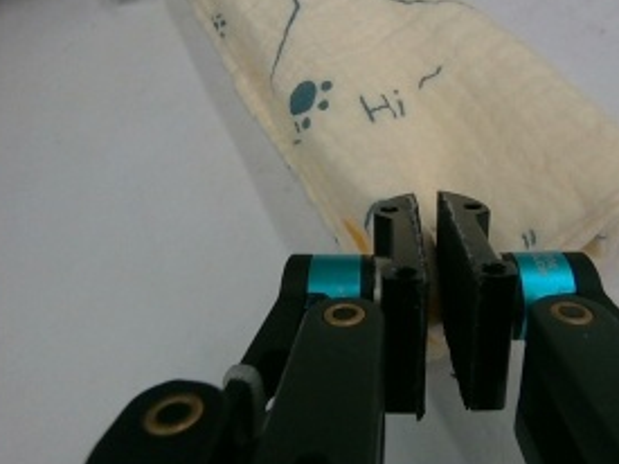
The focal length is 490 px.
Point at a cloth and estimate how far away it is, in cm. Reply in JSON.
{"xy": [404, 100], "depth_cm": 14.2}
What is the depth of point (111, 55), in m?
0.238
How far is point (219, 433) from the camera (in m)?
0.052
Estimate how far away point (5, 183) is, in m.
0.210
